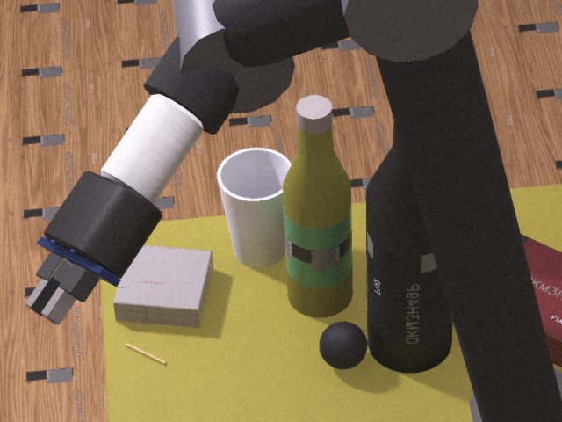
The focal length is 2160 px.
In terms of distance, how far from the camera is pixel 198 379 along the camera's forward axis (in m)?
1.913

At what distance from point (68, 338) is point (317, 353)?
1.039m

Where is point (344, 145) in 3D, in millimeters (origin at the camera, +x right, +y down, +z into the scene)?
(93, -96, 3167)

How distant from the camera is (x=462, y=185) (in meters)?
1.445

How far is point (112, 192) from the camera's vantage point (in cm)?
152.1

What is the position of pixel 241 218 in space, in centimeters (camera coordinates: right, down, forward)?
(-3.6, 0.7, 195.5)

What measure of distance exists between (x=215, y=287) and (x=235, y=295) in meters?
0.022

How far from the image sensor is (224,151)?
124.68 inches

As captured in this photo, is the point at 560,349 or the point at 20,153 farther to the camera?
the point at 20,153

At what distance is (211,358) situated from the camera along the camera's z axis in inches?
76.00

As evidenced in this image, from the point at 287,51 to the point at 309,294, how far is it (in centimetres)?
49.9

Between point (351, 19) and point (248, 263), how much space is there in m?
0.711

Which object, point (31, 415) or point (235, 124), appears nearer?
point (31, 415)

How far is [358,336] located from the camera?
74.52 inches

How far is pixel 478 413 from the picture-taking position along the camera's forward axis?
1.698 m

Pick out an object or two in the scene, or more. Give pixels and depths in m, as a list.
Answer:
- box (165, 287): 1.959 m
- cup (255, 204): 1.934 m

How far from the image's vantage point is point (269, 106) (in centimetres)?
323.3

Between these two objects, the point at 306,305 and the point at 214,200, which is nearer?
the point at 306,305
